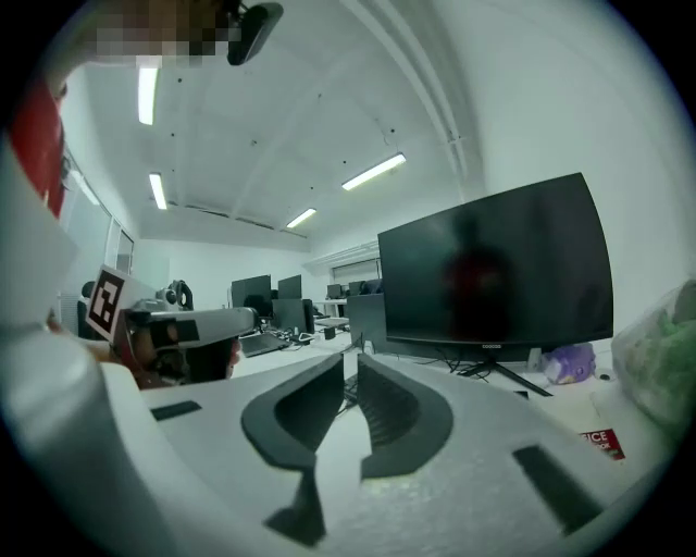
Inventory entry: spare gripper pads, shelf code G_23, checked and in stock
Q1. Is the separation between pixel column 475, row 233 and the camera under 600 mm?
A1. Yes.

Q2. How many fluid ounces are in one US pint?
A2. 16 fluid ounces

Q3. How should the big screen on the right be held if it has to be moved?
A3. By its stand and frame, without pressing the panel.

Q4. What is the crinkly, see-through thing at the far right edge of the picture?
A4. A plastic bag

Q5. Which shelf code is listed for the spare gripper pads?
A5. G_23

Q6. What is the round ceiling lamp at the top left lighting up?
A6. The ceiling lamp there is a long strip, not round.

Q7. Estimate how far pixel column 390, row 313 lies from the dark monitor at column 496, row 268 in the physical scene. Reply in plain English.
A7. The dark monitor at column 496, row 268 and pixel column 390, row 313 are 324 mm apart.

